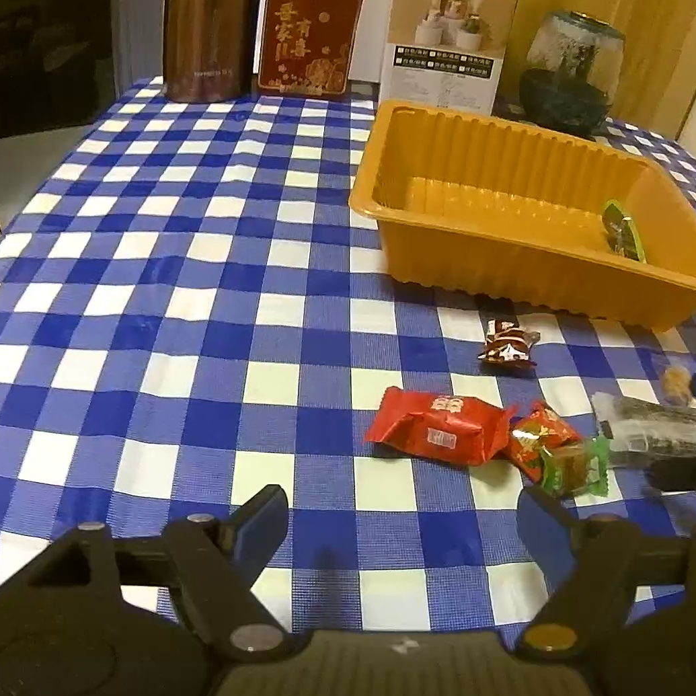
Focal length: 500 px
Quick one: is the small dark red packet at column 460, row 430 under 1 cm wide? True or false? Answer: false
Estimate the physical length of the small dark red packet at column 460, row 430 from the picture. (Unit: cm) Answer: 6.3
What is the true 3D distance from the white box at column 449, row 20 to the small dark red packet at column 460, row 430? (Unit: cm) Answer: 45.9
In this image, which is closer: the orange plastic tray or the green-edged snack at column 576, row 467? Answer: green-edged snack
